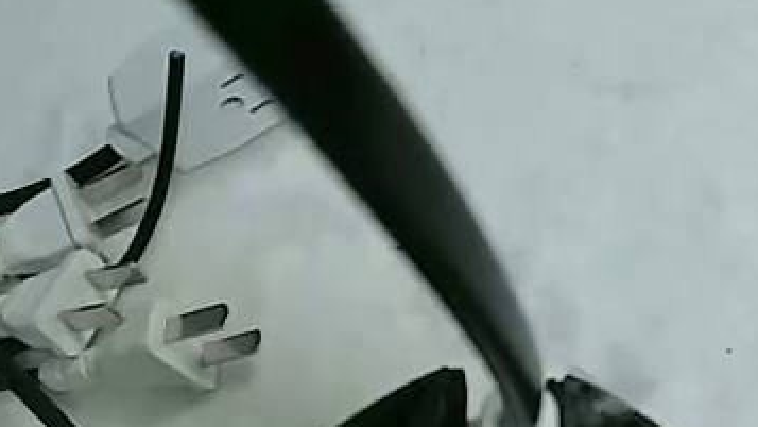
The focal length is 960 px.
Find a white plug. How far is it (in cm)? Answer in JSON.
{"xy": [162, 345], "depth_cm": 21.1}
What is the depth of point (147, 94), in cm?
23.0
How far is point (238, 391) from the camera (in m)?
0.22
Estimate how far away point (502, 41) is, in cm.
25.0
